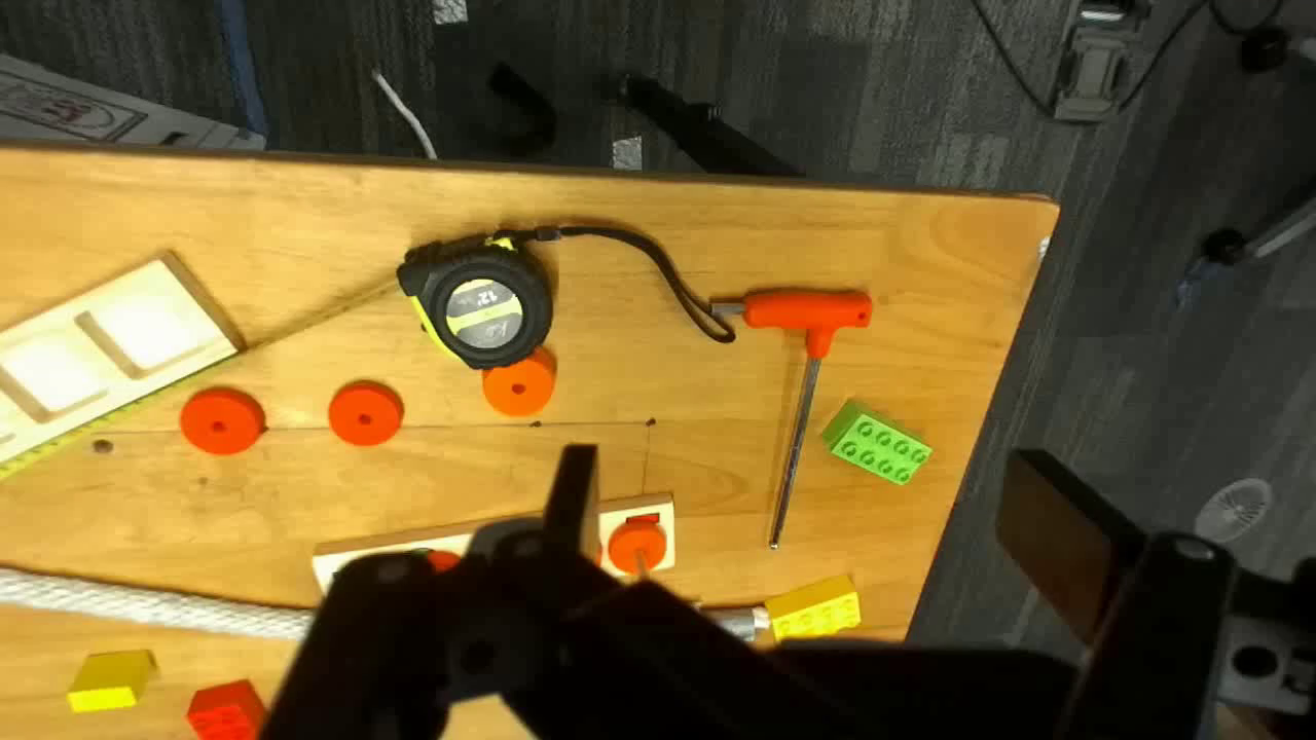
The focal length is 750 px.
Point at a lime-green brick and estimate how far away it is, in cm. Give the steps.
Pixel: (879, 444)
Opposite edges: (832, 420), (918, 470)
Size in the image = sqrt((918 - 832)^2 + (470 - 420)^2) = 99 px
Actual size: about 6.8 cm
Depth = focal length * actual size / size in the image = 750 * 6.8 / 99 = 51.5 cm
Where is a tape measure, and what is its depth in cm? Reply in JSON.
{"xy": [483, 309], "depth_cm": 36.2}
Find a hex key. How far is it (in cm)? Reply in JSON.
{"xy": [807, 309], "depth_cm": 42.3}
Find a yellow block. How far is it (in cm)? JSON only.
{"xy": [111, 678], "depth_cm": 44.2}
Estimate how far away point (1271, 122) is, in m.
1.505
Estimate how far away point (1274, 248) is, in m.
1.581
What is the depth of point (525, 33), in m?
1.154
